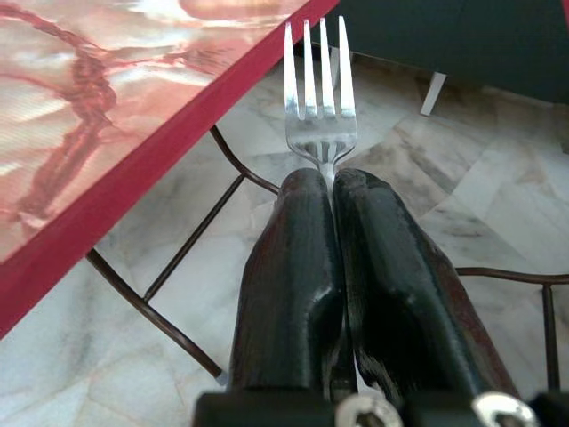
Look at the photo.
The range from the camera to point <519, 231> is 103 cm.
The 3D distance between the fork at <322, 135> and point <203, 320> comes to 79 cm.
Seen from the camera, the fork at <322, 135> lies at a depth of 11 cm.
